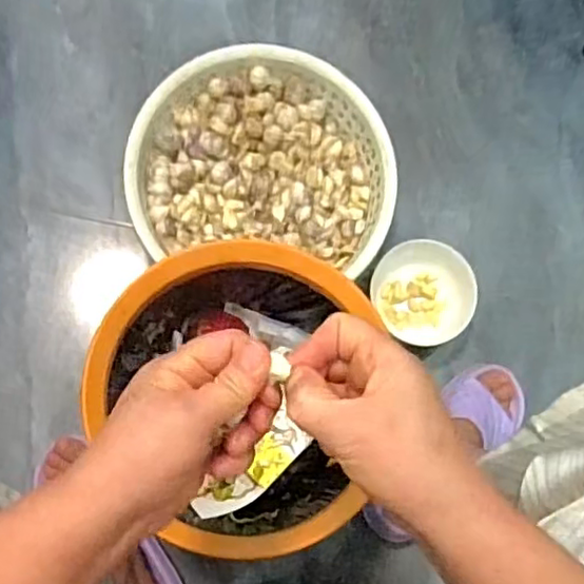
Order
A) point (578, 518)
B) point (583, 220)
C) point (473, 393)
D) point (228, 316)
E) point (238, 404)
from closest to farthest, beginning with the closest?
point (238, 404)
point (578, 518)
point (228, 316)
point (473, 393)
point (583, 220)

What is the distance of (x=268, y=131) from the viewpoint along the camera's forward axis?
822mm

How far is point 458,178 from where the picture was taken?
918 millimetres

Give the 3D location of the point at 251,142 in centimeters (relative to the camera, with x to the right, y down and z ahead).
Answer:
(-4.8, -15.9, 83.0)

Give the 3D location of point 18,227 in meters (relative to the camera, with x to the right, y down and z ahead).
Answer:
(-0.333, -0.071, 0.847)

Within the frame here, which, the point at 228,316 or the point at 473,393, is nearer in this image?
the point at 228,316

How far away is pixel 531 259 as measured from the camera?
2.949 feet

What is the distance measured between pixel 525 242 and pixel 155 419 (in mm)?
693

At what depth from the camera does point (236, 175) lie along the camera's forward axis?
82.6 centimetres

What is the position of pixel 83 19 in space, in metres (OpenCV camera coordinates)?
(-0.259, -0.322, 0.925)

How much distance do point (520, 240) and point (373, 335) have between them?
2.013 feet

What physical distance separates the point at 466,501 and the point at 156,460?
5.90 inches

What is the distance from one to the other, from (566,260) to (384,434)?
2.189ft

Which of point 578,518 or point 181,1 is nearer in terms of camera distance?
point 578,518

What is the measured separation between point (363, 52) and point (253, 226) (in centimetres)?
29.6

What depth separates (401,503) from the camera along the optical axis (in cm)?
30.7

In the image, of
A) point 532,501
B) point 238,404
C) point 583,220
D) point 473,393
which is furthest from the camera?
point 583,220

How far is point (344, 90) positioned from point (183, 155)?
0.193 m

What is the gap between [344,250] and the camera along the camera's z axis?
813 millimetres

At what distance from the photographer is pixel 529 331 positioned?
0.875 metres

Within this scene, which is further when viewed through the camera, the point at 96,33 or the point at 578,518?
the point at 96,33

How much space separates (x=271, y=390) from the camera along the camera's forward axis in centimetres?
35.2

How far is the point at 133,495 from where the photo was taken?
0.313 m
